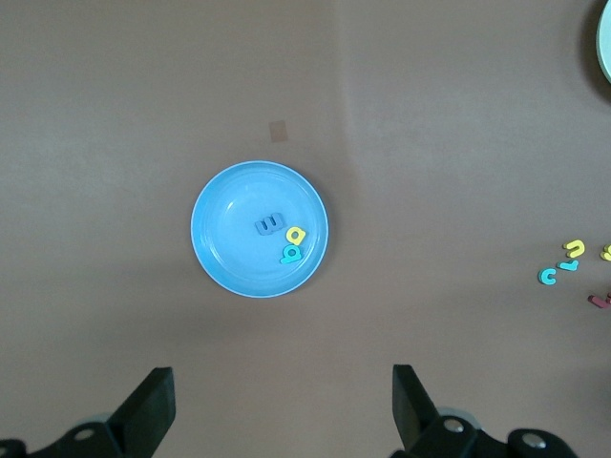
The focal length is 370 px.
The side of the gripper that the blue plate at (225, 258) is on is the left.
The z-distance from the camera to the blue plate is 55.6 cm.
